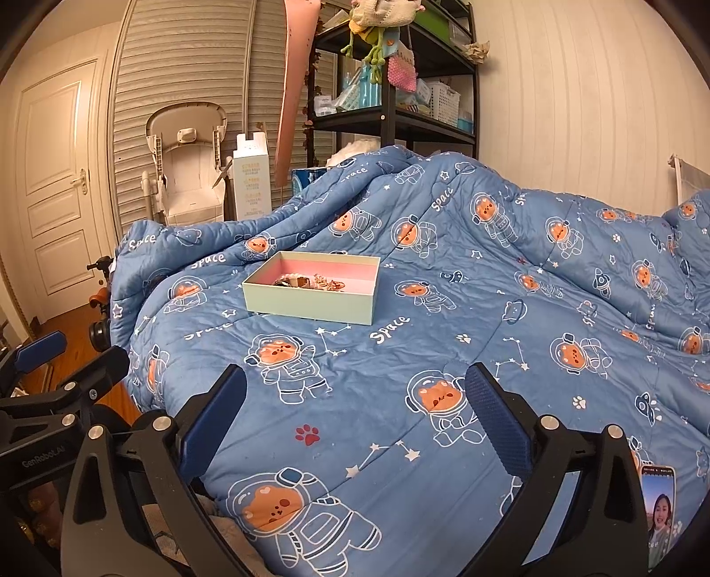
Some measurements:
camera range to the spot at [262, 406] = 235mm
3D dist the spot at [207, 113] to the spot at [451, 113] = 1313mm
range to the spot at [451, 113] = 1085mm
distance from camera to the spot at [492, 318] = 386mm
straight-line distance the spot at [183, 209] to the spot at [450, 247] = 1271mm
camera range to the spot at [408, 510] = 148mm
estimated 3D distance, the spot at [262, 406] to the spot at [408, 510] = 163mm
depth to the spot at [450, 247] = 572mm
